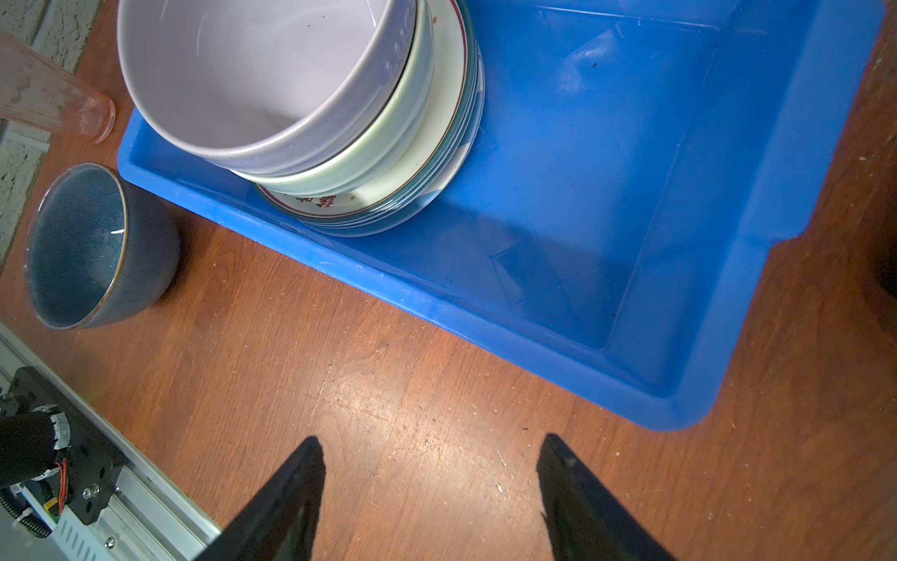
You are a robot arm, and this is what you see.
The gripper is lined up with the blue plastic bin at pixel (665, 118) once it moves 159 millimetres right and 80 millimetres up.
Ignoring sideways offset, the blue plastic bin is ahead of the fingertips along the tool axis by 165 millimetres.
